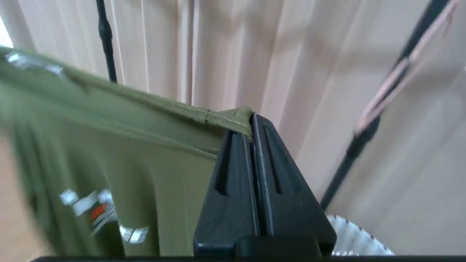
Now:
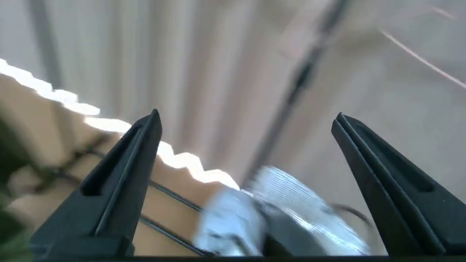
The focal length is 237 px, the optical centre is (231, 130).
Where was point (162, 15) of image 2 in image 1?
[210, 69]
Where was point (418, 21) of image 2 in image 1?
out of view
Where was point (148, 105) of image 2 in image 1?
hidden
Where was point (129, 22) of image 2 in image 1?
[180, 77]
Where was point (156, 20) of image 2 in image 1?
[205, 74]
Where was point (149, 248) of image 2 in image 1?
out of view
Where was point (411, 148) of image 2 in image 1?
out of view
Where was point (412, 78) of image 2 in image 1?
out of view
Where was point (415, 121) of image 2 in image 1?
out of view
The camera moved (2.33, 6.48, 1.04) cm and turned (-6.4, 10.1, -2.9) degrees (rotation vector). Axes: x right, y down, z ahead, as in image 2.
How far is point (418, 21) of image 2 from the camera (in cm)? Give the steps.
Match in image 1: out of view, so can't triangulate
Estimated depth ~ 61.4 cm
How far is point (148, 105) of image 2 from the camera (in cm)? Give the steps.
Match in image 1: hidden, so can't triangulate
Estimated depth ~ 104.7 cm
